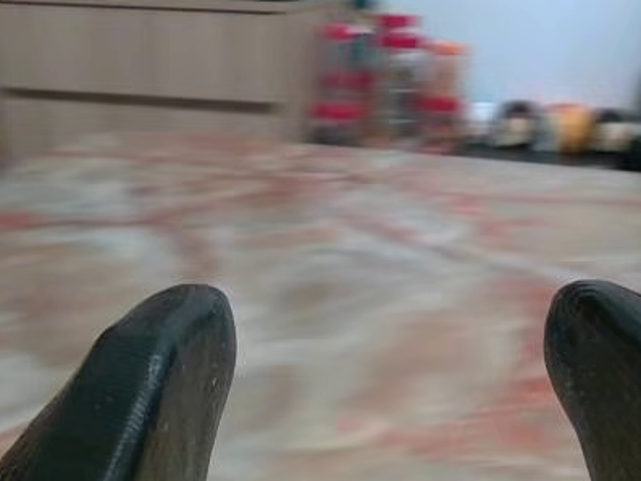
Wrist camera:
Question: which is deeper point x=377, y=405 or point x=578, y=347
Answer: Point x=377, y=405.

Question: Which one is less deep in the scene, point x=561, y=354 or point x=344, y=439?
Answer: Point x=561, y=354.

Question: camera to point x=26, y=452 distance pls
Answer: 6.1 centimetres.

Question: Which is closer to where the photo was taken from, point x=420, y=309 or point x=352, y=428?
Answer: Point x=352, y=428.

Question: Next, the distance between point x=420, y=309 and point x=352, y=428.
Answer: 14.3 centimetres.

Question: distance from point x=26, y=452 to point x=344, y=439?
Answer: 28.0 centimetres.

